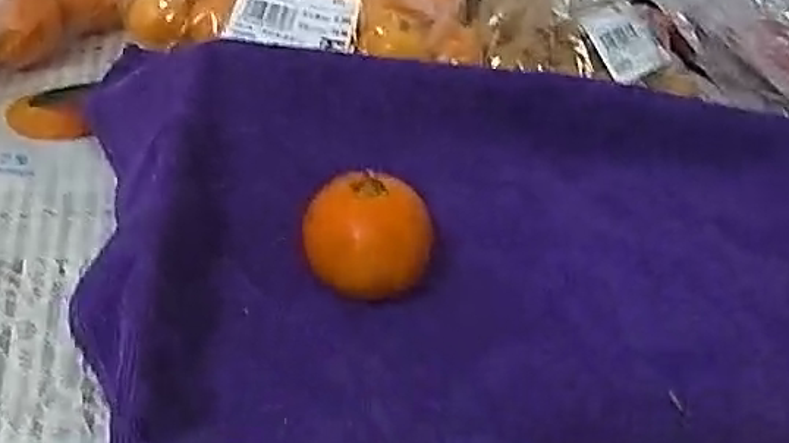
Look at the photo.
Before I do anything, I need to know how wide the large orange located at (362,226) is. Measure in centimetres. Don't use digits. four centimetres
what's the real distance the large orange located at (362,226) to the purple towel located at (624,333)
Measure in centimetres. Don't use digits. ten centimetres
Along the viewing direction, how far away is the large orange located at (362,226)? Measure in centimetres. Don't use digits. twenty-nine centimetres
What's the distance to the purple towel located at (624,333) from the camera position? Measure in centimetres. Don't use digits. thirty-two centimetres
